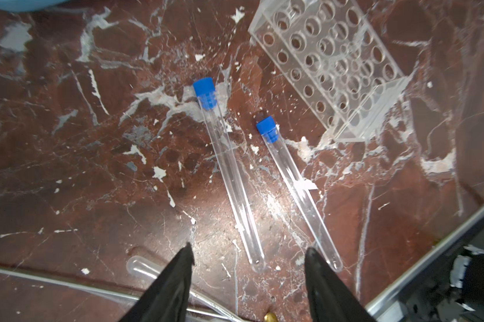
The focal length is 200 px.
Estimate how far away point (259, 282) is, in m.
0.18
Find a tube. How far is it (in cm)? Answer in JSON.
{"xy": [229, 170], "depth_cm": 17.3}
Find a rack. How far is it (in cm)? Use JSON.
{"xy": [332, 64], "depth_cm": 19.7}
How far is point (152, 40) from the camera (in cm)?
15.4
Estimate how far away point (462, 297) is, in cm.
23.5
